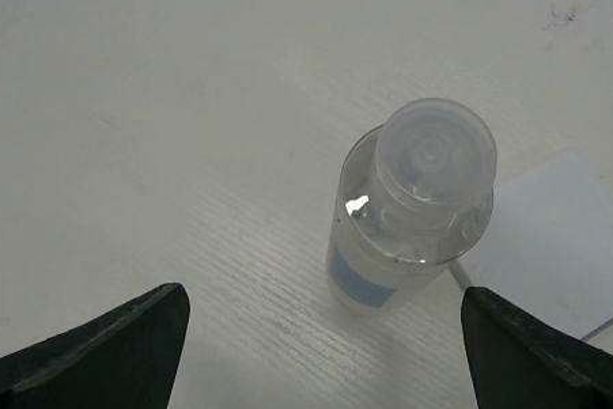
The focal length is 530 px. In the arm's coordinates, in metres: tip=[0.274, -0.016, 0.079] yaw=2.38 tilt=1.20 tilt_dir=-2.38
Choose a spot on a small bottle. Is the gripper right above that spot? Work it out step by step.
Small bottle: pixel (417, 180)
Where the gripper would land: (312, 331)
Offset right in the image ~ 0.017 m
Offset up in the image ~ 0.018 m
Image right, in the arm's axes = (cos(yaw), sin(yaw)) = (cos(2.38), sin(2.38)) = (-0.724, 0.690)
Image up, in the arm's axes = (-sin(yaw), cos(yaw)) = (-0.690, -0.724)
Move = offset right * image right + offset up * image up = 0.017 * (-0.724, 0.690) + 0.018 * (-0.690, -0.724) = (-0.025, -0.001) m
Goal = tip + move = (0.274, -0.016) + (-0.025, -0.001) = (0.249, -0.017) m
Length of the move = sqrt((-0.025)**2 + (-0.001)**2) = 0.025 m
Lined up (within 0.02 m)? 0.025 >= 0.02, so no
